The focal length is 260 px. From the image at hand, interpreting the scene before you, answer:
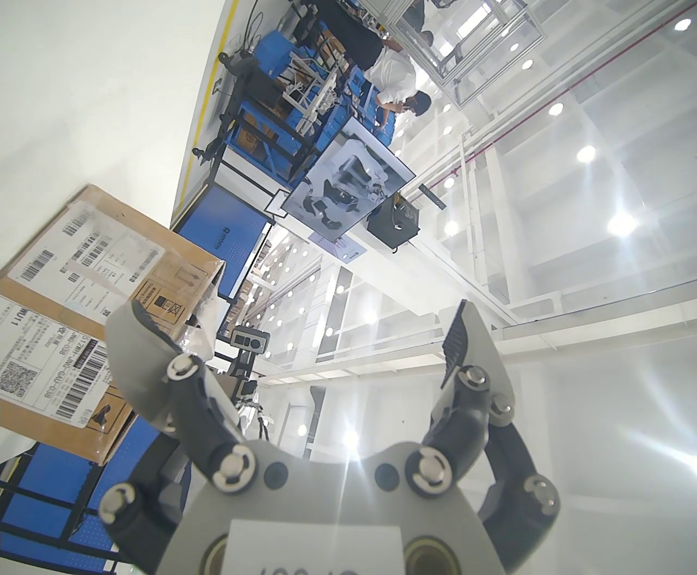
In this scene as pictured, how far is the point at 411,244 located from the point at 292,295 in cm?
375.6

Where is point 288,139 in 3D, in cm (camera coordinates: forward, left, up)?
(282.8, 48.7, 168.9)

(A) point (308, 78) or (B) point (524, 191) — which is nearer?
(A) point (308, 78)

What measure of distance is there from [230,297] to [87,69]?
11.595ft

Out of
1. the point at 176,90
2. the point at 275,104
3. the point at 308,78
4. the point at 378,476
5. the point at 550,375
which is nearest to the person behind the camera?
the point at 378,476

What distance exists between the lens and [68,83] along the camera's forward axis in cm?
16.7

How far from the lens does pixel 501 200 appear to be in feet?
19.054

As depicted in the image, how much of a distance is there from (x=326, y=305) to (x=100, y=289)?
6378mm

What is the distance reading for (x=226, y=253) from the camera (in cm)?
364.5

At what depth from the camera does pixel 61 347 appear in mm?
219

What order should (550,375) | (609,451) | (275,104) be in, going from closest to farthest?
(275,104), (609,451), (550,375)

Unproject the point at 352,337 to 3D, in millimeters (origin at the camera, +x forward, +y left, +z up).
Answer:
(6483, -469, -1113)

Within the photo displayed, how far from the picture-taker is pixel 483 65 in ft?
9.011

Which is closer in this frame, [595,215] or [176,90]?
[176,90]

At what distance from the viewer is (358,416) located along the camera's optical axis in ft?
20.247

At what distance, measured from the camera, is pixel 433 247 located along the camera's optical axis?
4.976 meters

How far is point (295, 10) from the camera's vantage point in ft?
8.513

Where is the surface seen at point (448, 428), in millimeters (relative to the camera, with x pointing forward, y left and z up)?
(69, -31, -37)

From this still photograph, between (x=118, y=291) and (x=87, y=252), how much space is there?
1.89 inches

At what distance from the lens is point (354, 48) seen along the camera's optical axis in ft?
8.657

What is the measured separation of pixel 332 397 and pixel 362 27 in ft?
21.948

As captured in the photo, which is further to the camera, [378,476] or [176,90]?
[176,90]

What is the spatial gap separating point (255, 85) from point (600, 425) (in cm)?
707.8
